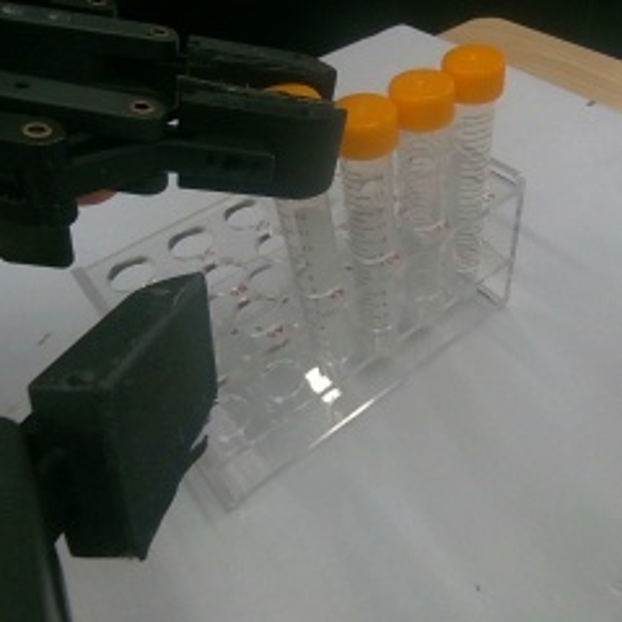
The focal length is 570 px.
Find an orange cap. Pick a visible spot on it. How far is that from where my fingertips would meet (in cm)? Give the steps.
Where the fingertips would meet: pixel (424, 343), depth ≈ 11.2 cm
Orange cap: pixel (475, 63), depth ≈ 17.8 cm
Forward = object depth - fingertip depth = 17.8 - 11.2 = 6.6 cm
Right of the fingertips ≈ 2.1 cm
Down from the fingertips ≈ -8.5 cm
Distance = √(forward² + right² + down²) = √(6.6² + 2.1² + (-8.5)²) = 11.0 cm
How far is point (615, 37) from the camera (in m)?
1.32
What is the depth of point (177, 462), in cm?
8.2
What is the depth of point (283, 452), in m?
0.22
